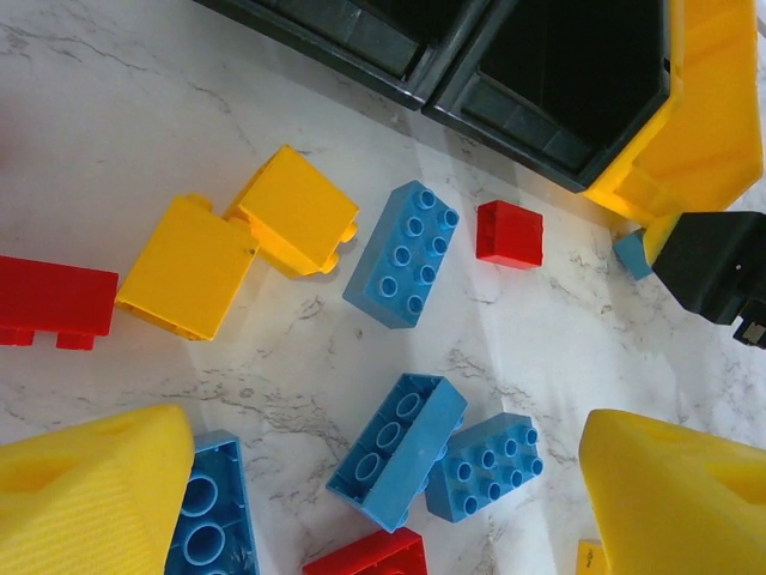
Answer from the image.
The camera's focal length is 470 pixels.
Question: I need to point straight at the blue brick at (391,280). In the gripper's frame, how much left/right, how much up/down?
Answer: Go 2 mm right and 26 mm down.

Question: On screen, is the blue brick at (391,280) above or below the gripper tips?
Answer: In the image, the blue brick at (391,280) is above the gripper tips.

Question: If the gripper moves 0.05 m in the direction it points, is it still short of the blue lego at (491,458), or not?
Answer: yes

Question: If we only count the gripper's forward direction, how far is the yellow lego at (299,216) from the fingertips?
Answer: The yellow lego at (299,216) is 95 mm ahead.

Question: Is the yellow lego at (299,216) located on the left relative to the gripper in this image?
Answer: yes

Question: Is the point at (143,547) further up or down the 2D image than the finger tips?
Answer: In the 2D image, the point at (143,547) appears further down.

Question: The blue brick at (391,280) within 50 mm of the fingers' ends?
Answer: no

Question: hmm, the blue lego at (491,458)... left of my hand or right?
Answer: Right, judging by the image.

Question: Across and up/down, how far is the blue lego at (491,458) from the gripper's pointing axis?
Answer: The gripper should go 51 mm right and 112 mm down.

